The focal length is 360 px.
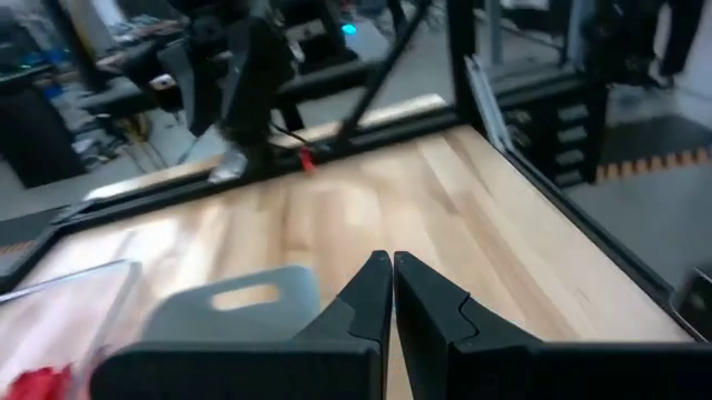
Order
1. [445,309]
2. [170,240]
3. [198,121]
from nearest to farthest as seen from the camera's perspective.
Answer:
1. [445,309]
2. [198,121]
3. [170,240]

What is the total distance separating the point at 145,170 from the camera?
3321mm

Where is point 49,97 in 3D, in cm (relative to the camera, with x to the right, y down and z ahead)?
(-328.7, -112.6, 378.5)

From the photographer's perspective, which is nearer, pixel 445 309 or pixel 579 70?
pixel 445 309

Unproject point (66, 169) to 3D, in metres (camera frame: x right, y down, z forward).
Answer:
(-3.005, -0.346, 3.657)

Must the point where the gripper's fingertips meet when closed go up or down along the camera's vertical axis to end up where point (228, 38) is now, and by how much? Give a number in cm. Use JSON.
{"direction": "up", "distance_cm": 14.3}

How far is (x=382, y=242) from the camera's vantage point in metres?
0.410

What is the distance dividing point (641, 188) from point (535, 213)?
151.7cm

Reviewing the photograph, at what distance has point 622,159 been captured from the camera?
5.539ft

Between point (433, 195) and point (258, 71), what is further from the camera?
point (433, 195)

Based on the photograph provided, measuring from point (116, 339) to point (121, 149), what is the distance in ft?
14.637

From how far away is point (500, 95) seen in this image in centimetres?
61.5

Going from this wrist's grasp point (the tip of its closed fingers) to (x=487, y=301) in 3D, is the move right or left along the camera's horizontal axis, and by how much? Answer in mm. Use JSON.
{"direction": "right", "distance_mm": 101}

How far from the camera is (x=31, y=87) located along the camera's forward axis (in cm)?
340.7

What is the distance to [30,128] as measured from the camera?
11.203ft

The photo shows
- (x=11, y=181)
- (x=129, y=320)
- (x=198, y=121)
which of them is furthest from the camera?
(x=11, y=181)

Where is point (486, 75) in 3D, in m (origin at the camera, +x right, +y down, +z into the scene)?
(0.190, -0.192, 0.536)

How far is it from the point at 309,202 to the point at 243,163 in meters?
0.185

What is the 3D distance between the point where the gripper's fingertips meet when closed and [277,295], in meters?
0.224

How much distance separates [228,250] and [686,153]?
2019mm

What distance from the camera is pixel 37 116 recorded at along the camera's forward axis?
337.7 centimetres

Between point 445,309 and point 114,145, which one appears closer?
point 445,309

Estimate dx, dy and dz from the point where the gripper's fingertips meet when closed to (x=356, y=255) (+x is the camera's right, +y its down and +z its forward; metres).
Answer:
(-0.013, 0.039, 0.294)

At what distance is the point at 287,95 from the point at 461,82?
1.466ft

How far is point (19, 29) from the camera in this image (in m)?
3.491

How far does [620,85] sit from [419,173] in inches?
15.33

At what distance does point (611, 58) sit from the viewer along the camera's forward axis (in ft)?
1.868
